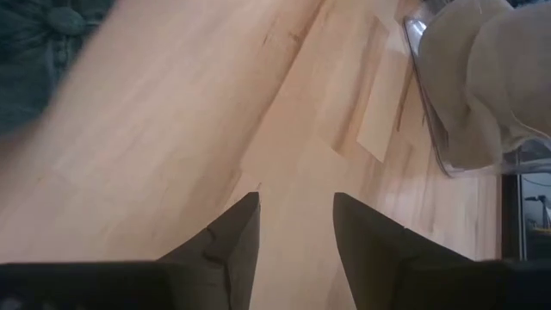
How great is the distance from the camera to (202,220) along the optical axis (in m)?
0.178

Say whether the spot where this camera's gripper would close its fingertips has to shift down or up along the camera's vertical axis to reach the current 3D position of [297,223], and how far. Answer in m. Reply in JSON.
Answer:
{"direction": "down", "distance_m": 0.033}

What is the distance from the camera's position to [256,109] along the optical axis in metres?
0.219

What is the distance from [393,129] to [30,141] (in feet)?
1.003

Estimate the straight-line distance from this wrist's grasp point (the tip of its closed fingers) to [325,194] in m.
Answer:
0.132

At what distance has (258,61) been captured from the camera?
230 mm

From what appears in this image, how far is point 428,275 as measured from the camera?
0.053 meters

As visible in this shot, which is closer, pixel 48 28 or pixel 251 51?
pixel 48 28

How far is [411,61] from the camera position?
362 millimetres

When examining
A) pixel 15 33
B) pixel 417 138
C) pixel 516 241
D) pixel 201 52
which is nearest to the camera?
pixel 15 33

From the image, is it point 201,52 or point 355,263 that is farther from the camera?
point 201,52

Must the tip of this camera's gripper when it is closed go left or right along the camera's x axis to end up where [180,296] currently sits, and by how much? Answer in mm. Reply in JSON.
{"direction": "left", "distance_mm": 23}

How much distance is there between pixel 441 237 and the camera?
0.313 metres

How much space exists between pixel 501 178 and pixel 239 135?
17.39 inches

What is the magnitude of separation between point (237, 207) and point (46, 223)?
0.113 meters

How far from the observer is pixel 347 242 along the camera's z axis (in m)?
0.091

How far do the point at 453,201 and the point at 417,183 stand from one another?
0.243 feet

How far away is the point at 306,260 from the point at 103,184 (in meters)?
0.146

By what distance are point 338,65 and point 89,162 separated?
0.232 meters

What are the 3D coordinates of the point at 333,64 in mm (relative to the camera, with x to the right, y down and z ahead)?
(59, -92, 279)

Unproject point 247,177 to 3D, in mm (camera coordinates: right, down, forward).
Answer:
(-19, 15, 202)

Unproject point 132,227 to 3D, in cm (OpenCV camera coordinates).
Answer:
(-8.0, 4.0, 15.7)

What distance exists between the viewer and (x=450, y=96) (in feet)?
1.069

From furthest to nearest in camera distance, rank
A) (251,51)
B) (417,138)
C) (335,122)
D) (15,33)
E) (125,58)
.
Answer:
(417,138) → (335,122) → (251,51) → (125,58) → (15,33)

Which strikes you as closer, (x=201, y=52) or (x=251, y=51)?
(x=201, y=52)

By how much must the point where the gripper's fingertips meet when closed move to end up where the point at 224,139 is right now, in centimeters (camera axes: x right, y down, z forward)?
(-4.6, -3.0, 8.9)

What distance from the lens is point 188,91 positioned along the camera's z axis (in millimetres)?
192
